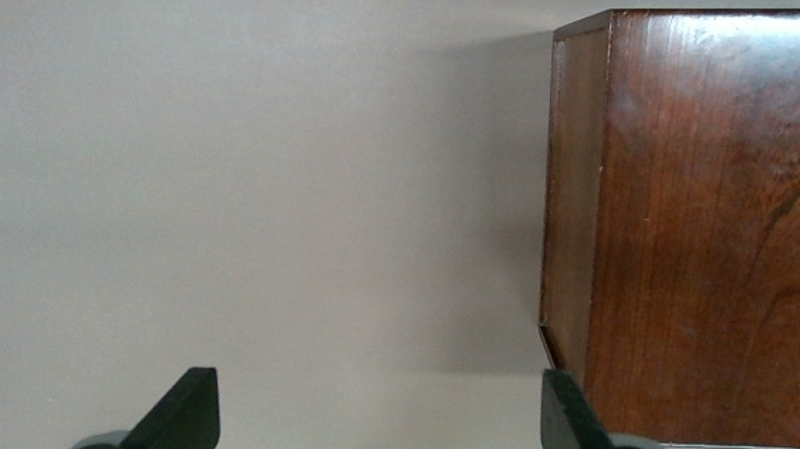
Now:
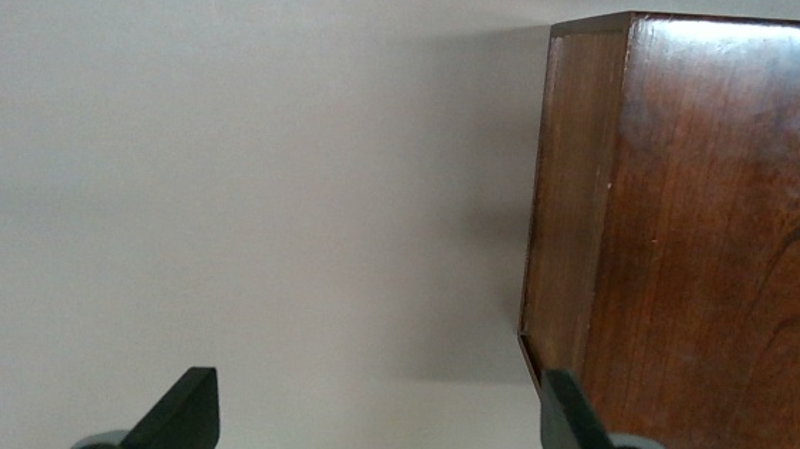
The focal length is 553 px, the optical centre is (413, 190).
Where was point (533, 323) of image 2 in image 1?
[551, 313]
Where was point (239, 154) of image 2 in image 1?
[272, 163]
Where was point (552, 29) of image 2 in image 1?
[554, 33]
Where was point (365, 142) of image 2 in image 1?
[386, 148]
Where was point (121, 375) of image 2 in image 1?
[171, 372]
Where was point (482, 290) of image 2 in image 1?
[502, 284]
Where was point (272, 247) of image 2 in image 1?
[304, 249]
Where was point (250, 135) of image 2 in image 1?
[282, 145]
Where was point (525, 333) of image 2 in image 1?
[544, 324]
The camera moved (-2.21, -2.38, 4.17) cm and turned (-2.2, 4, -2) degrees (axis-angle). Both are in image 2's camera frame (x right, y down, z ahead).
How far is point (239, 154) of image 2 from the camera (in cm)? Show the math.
Match in image 1: (272, 163)
Lens distortion: small
Without the rotation = (272, 163) rotated by (2.2, -4, 2) degrees = (231, 135)
Shift in y = 135 - 154 = -19 px
Pixels from centre = 135 - 190 = -55 px
Depth = (focal length × move down - pixels from centre × move ahead) / shift = (553 × (-2.38) - (-55) × 4.17) / (-19) = (-1316.14 - (-229.35)) / (-19) = -1086.79 / (-19) = 57.2 cm
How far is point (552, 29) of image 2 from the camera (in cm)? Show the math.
Match in image 1: (554, 33)
Lens distortion: small
Without the rotation = (554, 33) rotated by (2.2, -4, 2) degrees = (521, 17)
Shift in x = 521 - 552 = -31 px
Pixels from centre = 521 - 413 = 108 px
Depth = (focal length × move right - pixels from centre × move ahead) / shift = (553 × (-2.21) - 108 × 4.17) / (-31) = (-1222.13 - 450.36) / (-31) = -1672.49 / (-31) = 54.0 cm
